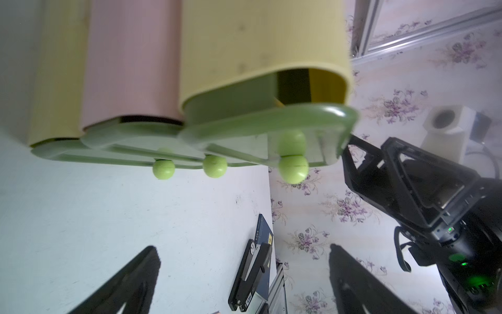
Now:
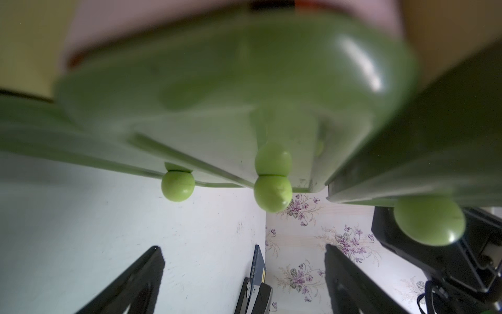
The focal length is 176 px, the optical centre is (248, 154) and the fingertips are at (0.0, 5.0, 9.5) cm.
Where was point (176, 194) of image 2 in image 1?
[162, 174]
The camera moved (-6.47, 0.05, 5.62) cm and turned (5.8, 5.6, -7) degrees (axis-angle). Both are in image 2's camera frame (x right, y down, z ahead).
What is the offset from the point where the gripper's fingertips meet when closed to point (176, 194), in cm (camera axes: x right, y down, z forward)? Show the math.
Match in image 1: (162, 174)
Lens distortion: small
Without the rotation = (162, 174) rotated by (-5.8, -5.6, 7) degrees = (135, 181)
Parallax in x = 135 − 176 = -41 px
Pixels from centre = 135 − 248 = -113 px
Depth = (focal length × move right − pixels from centre × move ahead) / parallax = (176 × (-6.47) − (-113) × 5.62) / (-41) = (-1138.72 − (-635.06)) / (-41) = -503.66 / (-41) = 12.3 cm
Right of the camera ≈ -5.0 cm
Down from the camera ≈ 2.6 cm
From the fingertips = (right, down, depth) − fingertips = (-5.0, 2.6, 12.3) − (0.0, 5.0, 9.5) = (-5.0, -2.4, 2.8) cm
Between the fingers? no
